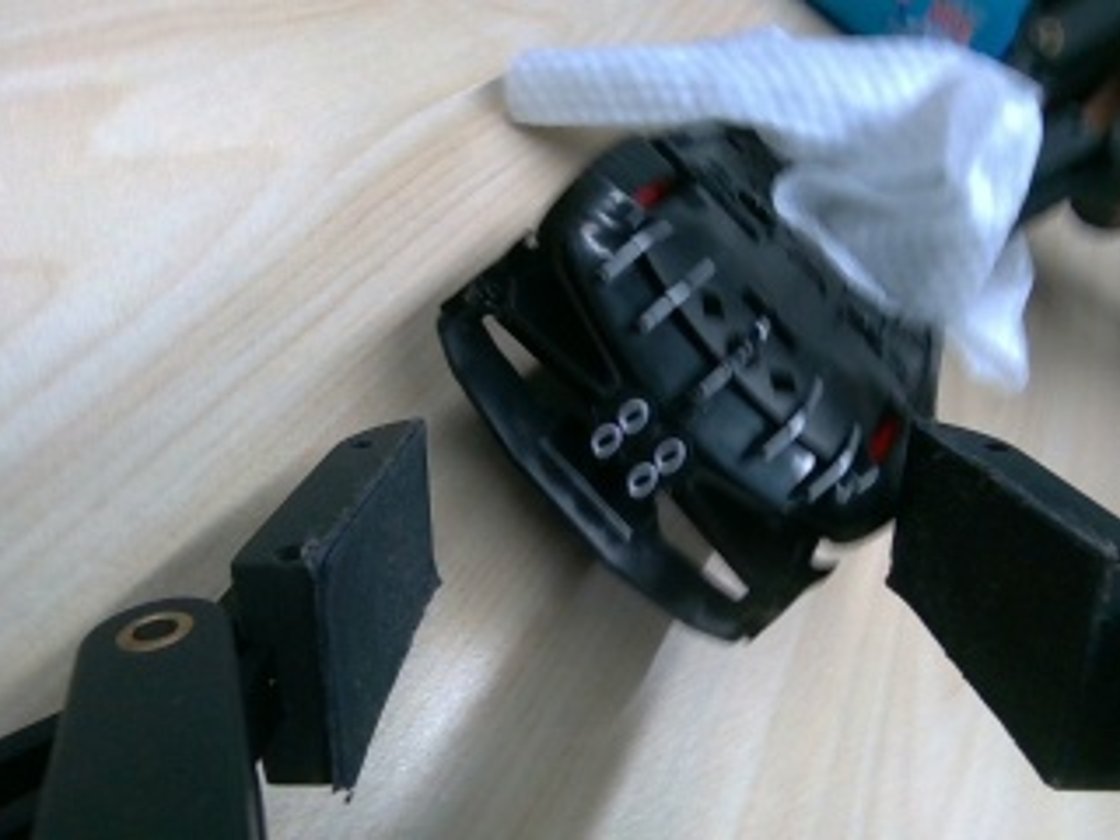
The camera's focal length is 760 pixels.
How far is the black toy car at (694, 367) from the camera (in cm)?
9.5
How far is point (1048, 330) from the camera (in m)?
0.263
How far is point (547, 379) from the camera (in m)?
0.115
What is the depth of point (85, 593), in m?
0.090
